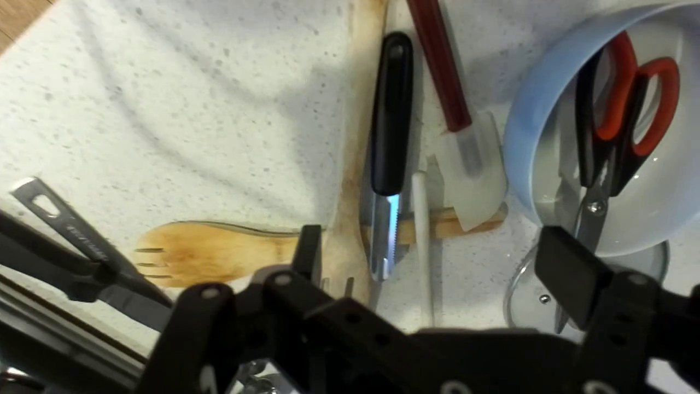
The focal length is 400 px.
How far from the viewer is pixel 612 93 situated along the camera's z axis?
0.952 ft

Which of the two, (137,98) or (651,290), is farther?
(137,98)

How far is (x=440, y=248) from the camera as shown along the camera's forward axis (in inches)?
13.94

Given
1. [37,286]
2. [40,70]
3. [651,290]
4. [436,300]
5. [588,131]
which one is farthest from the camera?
[436,300]

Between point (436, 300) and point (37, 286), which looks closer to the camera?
point (37, 286)

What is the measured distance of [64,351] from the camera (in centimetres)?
31.4

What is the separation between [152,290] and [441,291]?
24.9 centimetres

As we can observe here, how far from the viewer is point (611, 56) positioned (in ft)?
0.937

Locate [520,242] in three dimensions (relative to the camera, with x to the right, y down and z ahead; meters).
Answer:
(0.154, 0.040, 0.370)

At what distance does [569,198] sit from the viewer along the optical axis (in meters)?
0.338

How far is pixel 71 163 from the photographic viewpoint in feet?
0.883

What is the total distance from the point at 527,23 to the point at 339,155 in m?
0.160

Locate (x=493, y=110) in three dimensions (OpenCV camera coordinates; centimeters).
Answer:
(10.6, -6.7, 30.5)

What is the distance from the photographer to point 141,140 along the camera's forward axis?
270 mm

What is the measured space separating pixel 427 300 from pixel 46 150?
0.306 m

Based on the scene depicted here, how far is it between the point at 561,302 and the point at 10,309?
0.366 meters

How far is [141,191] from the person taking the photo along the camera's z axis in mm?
285

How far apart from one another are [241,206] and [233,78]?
9.4cm

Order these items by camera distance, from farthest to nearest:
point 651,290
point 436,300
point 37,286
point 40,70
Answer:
point 436,300 > point 37,286 > point 40,70 > point 651,290

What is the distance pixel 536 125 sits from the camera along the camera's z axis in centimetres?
25.0

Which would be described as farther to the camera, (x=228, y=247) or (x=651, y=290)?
(x=228, y=247)

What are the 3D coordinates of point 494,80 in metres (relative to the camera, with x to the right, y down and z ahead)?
(0.103, -0.087, 0.294)

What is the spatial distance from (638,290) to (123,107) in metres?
0.284
